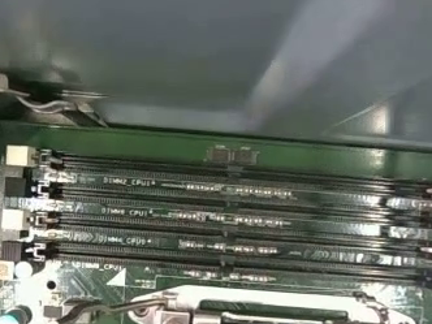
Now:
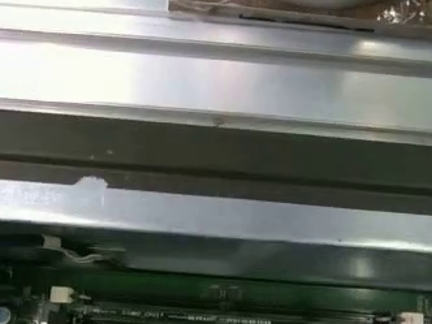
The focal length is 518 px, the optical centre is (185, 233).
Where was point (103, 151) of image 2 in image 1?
out of view
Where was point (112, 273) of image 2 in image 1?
[88, 130]
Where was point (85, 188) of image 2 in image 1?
out of view
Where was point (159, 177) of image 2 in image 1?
out of view
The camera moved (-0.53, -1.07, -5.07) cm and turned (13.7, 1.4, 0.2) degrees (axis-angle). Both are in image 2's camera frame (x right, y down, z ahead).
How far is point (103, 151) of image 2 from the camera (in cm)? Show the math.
Match in image 1: out of view, so can't triangulate
Depth ≈ 8.7 cm
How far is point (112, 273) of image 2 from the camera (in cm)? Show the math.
Match in image 1: (88, 130)
Lens distortion: small
With the camera's turn undone = (88, 130) rotated by (-13.7, -1.4, -0.2) degrees = (77, 255)
Disparity in x = 77 - 112 = -35 px
Pixels from centre = 77 - 185 = -108 px
Depth = (focal length × move right - pixels from centre × move ahead) / disparity = (518 × (-0.53) - (-108) × (-5.07)) / (-35) = (-274.54 - 547.56) / (-35) = -822.1 / (-35) = 23.5 cm
